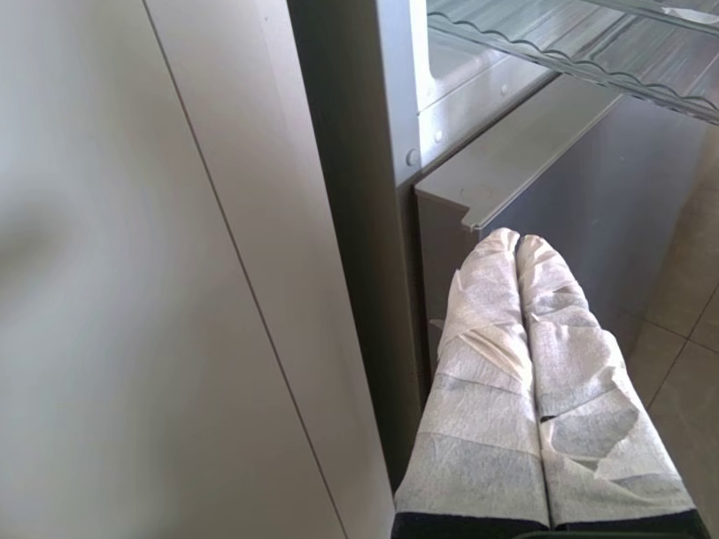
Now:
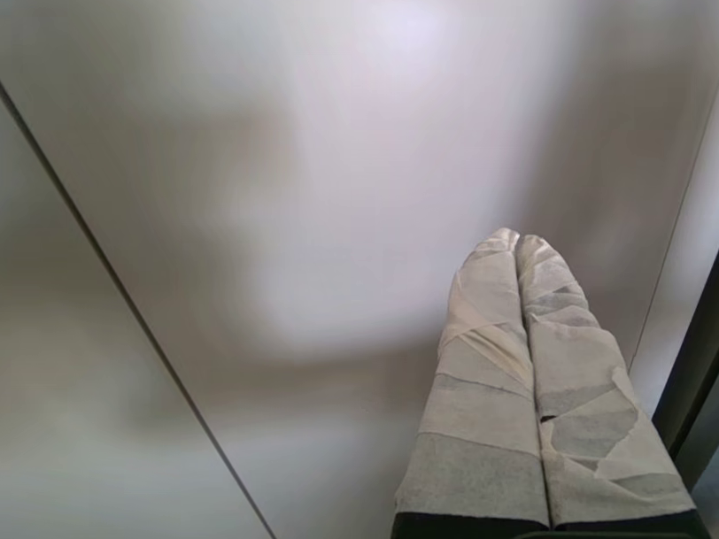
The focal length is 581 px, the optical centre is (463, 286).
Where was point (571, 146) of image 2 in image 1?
[322, 280]
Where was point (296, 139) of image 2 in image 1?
out of view
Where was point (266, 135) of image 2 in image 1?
out of view
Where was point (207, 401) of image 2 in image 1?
out of view
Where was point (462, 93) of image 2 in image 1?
[115, 260]
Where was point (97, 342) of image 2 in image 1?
out of view
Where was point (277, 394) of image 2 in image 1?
out of view
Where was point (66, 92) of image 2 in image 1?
out of view
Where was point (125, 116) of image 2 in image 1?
out of view
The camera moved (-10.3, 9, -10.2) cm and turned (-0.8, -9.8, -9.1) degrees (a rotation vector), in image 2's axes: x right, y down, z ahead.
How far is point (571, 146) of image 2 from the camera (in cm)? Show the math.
Same point in image 1: (322, 280)
Lens distortion: small
Corrected for the turn = (322, 280) rotated by (0.8, 9.8, 9.1) degrees = (427, 258)
Parallax in x = 427 - 571 = -144 px
Pixels from centre = 427 - 463 = -36 px
Depth = (focal length · move right - pixels from centre · move ahead) / parallax = (581 · (-10.3) - (-36) · (-10.2)) / (-144) = (-5984.3 - 367.2) / (-144) = -6351.5 / (-144) = 44.1 cm
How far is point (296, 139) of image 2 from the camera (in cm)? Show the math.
Same point in image 1: out of view, so can't triangulate
Depth ≈ 36.1 cm
